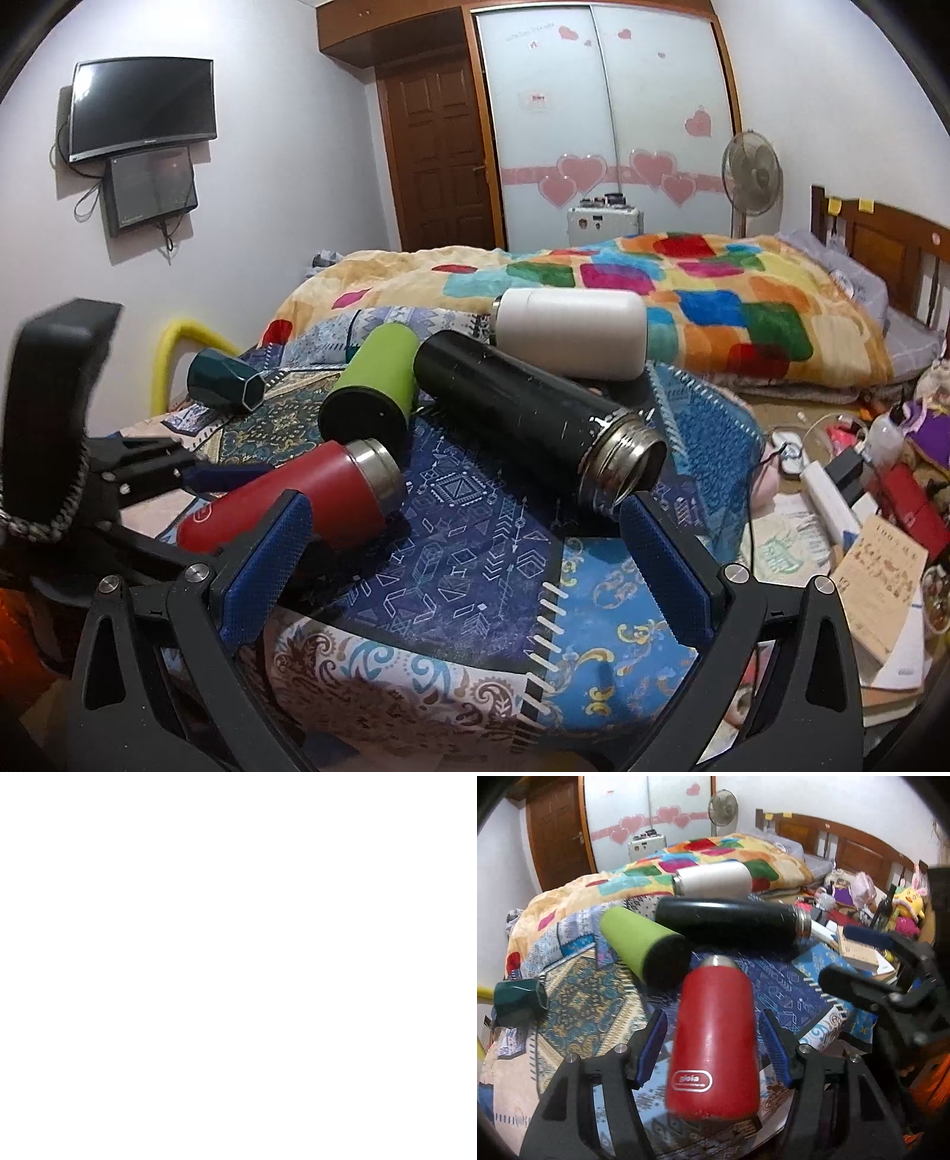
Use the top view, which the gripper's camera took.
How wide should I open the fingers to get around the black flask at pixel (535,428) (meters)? 0.052 m
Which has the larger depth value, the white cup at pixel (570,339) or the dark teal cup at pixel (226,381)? The dark teal cup
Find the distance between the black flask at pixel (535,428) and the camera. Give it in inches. 7.7 in
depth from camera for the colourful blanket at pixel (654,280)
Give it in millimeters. 697 mm
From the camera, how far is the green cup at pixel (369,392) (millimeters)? 232 mm
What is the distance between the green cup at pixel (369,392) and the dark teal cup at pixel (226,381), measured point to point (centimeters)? 22.7 cm
